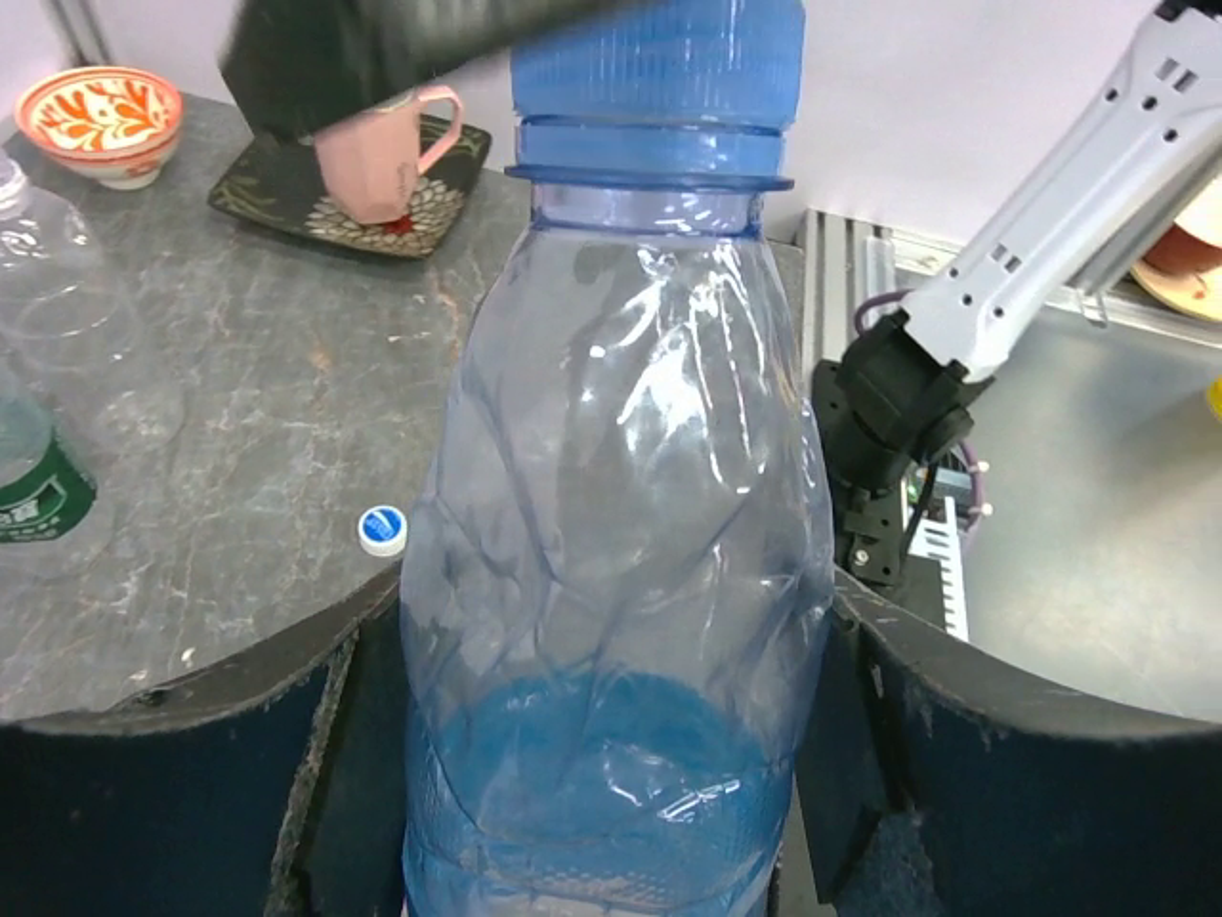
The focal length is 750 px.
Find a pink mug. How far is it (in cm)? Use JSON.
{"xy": [371, 161], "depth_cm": 57.1}
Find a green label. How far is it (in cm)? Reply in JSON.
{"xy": [44, 505], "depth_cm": 38.1}
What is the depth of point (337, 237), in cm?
60.6
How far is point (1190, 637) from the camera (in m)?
0.55
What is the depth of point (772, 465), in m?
0.09
